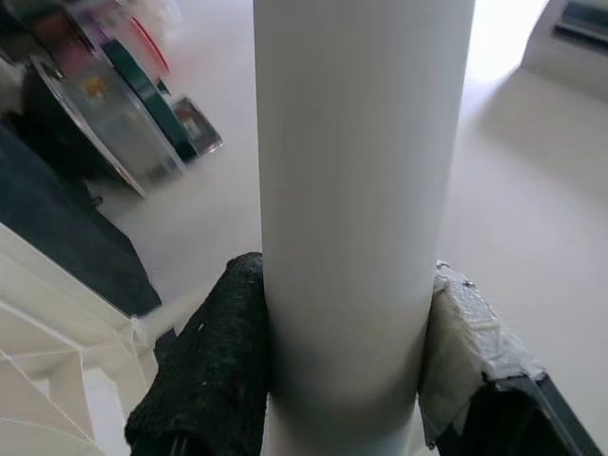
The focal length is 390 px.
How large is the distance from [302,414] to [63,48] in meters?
1.08

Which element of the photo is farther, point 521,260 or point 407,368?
point 521,260

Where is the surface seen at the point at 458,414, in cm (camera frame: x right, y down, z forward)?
(2.3, 3.0, 6.1)

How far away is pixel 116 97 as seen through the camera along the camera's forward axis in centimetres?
81.1

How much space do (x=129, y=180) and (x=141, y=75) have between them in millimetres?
231

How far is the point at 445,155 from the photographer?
0.06 m

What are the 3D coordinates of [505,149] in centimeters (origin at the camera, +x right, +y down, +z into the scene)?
(48.4, -19.4, 95.9)

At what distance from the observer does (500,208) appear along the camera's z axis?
2.914 feet

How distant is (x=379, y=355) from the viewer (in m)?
0.07

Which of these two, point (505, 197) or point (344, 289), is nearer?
point (344, 289)

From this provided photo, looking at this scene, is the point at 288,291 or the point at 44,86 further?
the point at 44,86

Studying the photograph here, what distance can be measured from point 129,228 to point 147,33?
58.0 cm

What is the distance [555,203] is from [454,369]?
3.198 ft

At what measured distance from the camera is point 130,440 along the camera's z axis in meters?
0.06

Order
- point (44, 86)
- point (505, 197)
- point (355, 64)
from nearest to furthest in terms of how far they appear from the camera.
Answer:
point (355, 64)
point (44, 86)
point (505, 197)

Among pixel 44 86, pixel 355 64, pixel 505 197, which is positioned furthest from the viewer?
pixel 505 197

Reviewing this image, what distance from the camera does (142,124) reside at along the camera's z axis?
0.84 metres

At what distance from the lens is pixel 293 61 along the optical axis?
0.186 feet

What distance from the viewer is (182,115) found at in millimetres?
1101

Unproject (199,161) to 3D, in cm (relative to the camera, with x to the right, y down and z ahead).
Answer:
(-30.9, -18.5, 107.1)

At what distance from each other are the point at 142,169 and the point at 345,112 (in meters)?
0.94

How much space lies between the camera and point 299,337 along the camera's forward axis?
6.9 cm

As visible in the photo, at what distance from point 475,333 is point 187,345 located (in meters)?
0.05
